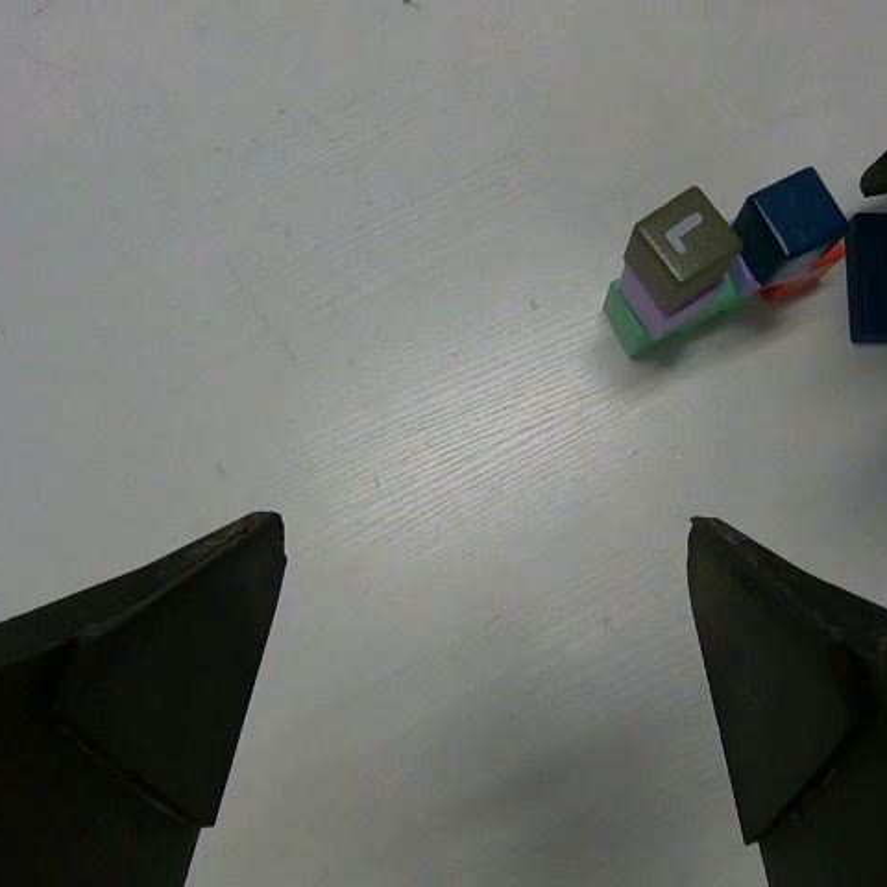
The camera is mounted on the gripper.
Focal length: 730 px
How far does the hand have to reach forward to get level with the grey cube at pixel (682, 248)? 13.7 cm.
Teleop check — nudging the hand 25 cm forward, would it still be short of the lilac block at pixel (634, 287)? No.
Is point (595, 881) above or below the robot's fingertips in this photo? Point (595, 881) appears below the robot's fingertips in the photo.
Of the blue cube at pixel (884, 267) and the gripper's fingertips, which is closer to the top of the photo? The blue cube at pixel (884, 267) is nearer the top of the photo than the gripper's fingertips.
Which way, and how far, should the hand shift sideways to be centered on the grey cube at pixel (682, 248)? Around 6.7 cm right.
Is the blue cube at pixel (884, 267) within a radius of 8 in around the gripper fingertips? No.
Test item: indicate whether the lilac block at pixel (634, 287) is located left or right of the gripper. Right, that's it.
